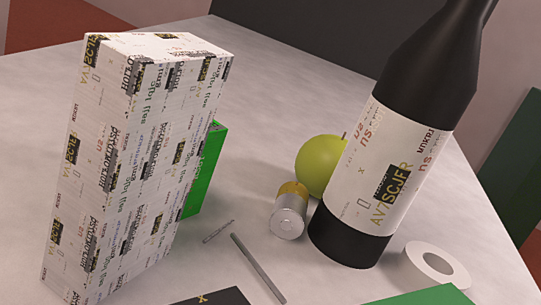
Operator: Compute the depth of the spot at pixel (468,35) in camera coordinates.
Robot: 35.0 centimeters
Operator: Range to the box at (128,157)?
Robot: 23.5 centimeters
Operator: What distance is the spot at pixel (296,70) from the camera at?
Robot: 106.2 centimeters
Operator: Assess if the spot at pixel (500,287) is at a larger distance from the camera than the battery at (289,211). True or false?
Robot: true
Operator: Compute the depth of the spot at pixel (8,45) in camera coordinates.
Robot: 217.5 centimeters
